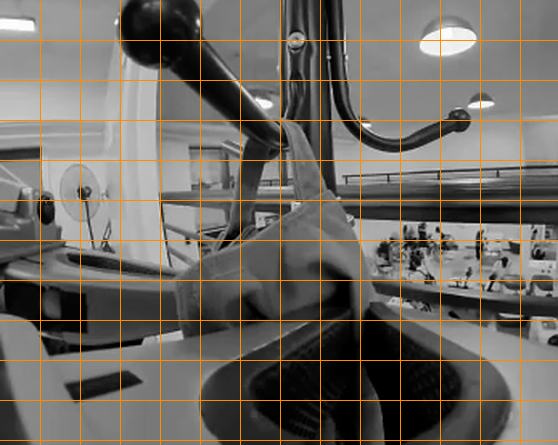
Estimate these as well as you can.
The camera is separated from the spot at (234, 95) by 9cm.
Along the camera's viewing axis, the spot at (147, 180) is 133cm out.
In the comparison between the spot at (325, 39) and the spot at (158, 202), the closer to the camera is the spot at (325, 39).
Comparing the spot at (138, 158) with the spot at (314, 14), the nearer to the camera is the spot at (314, 14).
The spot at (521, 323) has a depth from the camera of 318cm.
